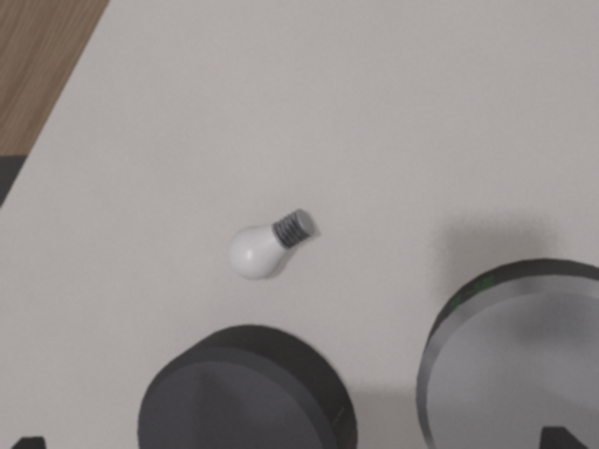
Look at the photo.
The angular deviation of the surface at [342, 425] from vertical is 0 deg.
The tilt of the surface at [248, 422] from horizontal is 0 deg.
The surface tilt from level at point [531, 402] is 0 deg.
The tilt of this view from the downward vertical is 20 deg.
